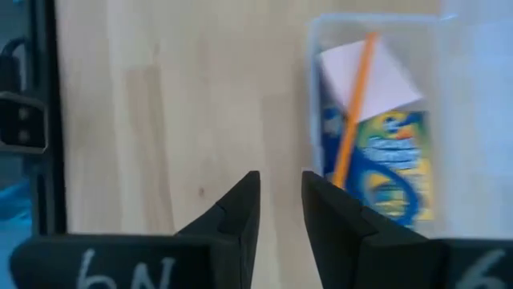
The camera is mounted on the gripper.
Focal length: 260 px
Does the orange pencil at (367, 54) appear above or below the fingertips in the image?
above
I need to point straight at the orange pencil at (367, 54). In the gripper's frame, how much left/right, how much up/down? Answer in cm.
right by 9.8 cm / up by 4.9 cm
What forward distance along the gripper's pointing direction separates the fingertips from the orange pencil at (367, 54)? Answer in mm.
168 mm
